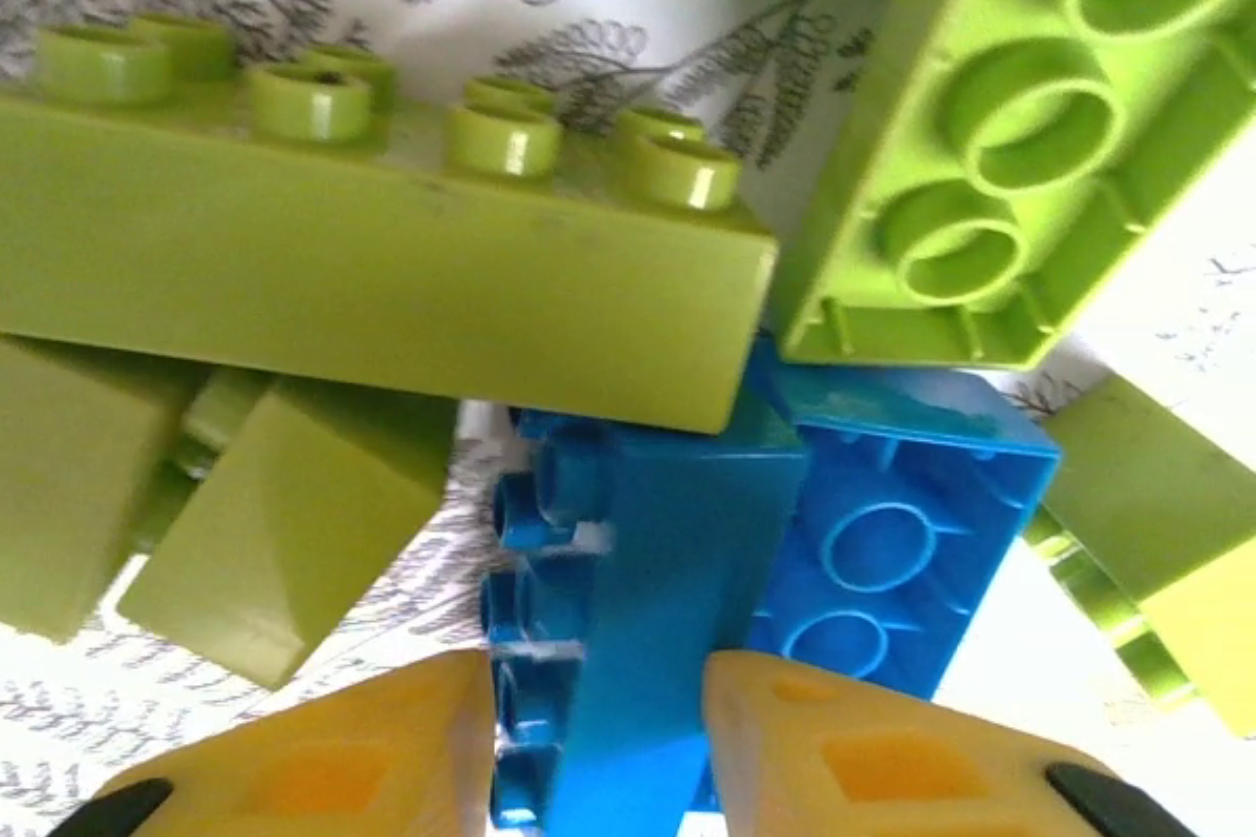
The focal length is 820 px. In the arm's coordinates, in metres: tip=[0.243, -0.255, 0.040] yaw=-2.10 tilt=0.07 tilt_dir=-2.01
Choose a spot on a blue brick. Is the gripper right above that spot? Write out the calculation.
Blue brick: pixel (646, 594)
Where the gripper would land: (605, 683)
Gap right in the image: about 0.003 m
Gap up in the image: about 0.016 m
Image right, in the arm's axes = (cos(yaw), sin(yaw)) = (cos(-2.10), sin(-2.10)) = (-0.505, -0.863)
Image up, in the arm's axes = (-sin(yaw), cos(yaw)) = (0.863, -0.505)
Move = gap right * image right + gap up * image up = 0.003 * (-0.505, -0.863) + 0.016 * (0.863, -0.505) = (0.012, -0.011) m
Target = tip + move = (0.243, -0.255) + (0.012, -0.011) = (0.255, -0.266) m
Distance to move = sqrt(0.012^2 + (-0.011)^2) = 0.016 m
Lined up (within 0.02 m)? 0.016 < 0.02, so yes
